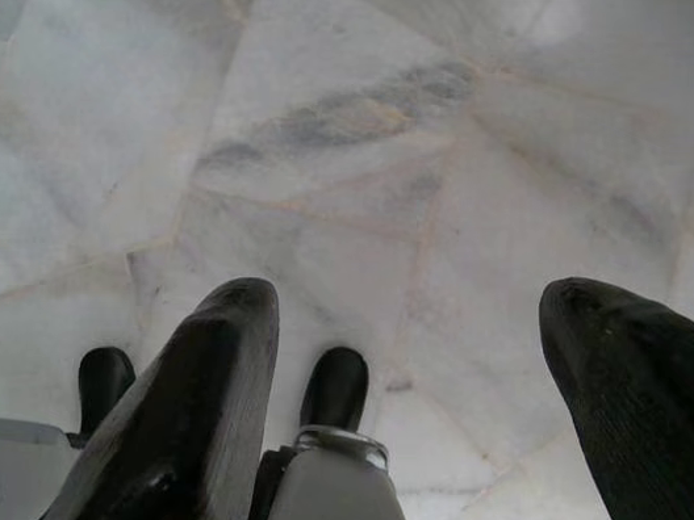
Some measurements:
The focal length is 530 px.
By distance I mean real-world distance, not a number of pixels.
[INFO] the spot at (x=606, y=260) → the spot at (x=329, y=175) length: 36.8 centimeters
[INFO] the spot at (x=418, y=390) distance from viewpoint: 66.1 centimeters
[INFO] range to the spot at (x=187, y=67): 72.3 centimeters
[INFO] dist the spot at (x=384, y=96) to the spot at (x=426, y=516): 53.4 centimeters
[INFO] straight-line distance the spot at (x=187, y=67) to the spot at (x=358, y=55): 23.4 centimeters
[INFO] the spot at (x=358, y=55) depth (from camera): 71.7 centimeters
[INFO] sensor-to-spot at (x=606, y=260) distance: 67.8 centimeters
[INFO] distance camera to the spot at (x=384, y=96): 70.8 centimeters
